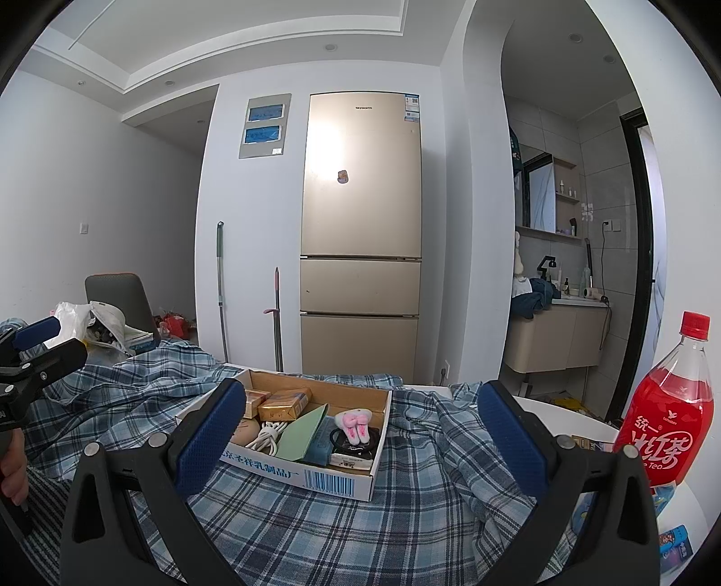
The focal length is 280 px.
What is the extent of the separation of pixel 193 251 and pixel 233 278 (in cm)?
213.1

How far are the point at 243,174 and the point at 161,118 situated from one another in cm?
165.2

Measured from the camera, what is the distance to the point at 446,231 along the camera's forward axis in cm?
161.7

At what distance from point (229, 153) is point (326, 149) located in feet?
3.222

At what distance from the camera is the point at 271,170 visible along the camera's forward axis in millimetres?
1607

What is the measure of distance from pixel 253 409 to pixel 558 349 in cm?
157.5

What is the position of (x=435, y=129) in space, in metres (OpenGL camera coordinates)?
(0.507, 1.141, -1.535)

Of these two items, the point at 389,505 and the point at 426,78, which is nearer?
the point at 389,505

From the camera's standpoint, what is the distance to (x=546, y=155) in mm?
1456

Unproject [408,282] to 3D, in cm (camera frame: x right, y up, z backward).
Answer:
(21.3, 7.8, -118.3)

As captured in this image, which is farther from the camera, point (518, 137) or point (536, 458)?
point (518, 137)

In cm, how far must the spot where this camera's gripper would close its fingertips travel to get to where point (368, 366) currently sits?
114.3

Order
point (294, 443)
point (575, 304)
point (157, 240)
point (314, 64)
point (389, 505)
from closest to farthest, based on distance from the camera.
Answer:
point (389, 505)
point (294, 443)
point (575, 304)
point (314, 64)
point (157, 240)

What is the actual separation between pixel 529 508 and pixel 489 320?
1228 millimetres

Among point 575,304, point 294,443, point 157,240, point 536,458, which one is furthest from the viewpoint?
point 157,240

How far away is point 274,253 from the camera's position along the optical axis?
5.533 ft

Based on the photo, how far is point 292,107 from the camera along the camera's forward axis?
1.533 meters

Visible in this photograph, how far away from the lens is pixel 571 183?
1.495 meters

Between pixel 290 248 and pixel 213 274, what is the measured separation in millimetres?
597

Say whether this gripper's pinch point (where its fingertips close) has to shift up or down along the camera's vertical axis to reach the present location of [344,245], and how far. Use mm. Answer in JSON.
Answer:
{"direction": "up", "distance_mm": 272}

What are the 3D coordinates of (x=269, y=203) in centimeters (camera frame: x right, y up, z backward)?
(-57.8, 63.0, -164.0)

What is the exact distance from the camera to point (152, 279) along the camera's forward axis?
254.9 centimetres

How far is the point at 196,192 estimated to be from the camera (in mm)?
3155

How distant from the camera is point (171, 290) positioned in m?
2.887

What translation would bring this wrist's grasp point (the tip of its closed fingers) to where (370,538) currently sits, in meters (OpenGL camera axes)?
(0.008, -0.169, -0.044)

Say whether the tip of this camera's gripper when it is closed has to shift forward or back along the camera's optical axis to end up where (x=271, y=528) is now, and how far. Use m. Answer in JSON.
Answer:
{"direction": "forward", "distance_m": 0.045}
